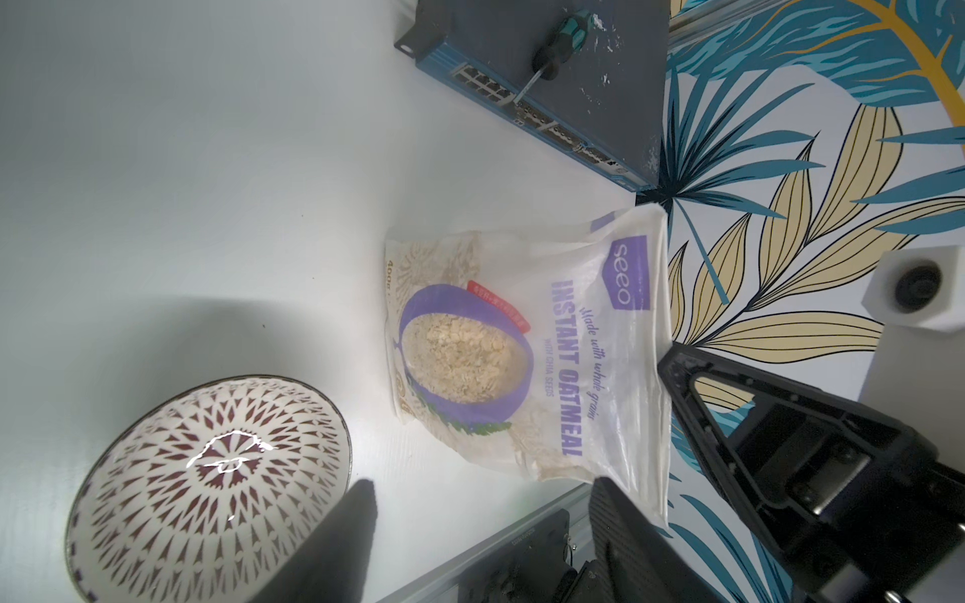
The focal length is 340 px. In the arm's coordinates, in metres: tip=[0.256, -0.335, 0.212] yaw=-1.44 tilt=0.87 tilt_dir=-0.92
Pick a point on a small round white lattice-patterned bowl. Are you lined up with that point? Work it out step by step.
Small round white lattice-patterned bowl: pixel (216, 484)
Where the gripper would land if lowered vertically: (307, 380)
Gap right in the picture ~ -0.038 m
Gap up in the picture ~ -0.061 m
Picture right, in the arm's axes = (cos(yaw), sin(yaw)) = (cos(-1.44), sin(-1.44)) = (0.130, -0.991)
Picture up, in the arm's axes = (-sin(yaw), cos(yaw)) = (0.991, 0.130)
Move = gap right * picture right + gap up * picture up = -0.038 * (0.130, -0.991) + (-0.061) * (0.991, 0.130) = (-0.065, 0.030) m
Target = tip + move = (0.256, -0.335) + (-0.065, 0.030) = (0.191, -0.305) m
Length of the move = sqrt((-0.065)**2 + 0.030**2) = 0.072 m
Lined up (within 0.02 m)? 0.072 >= 0.02, so no
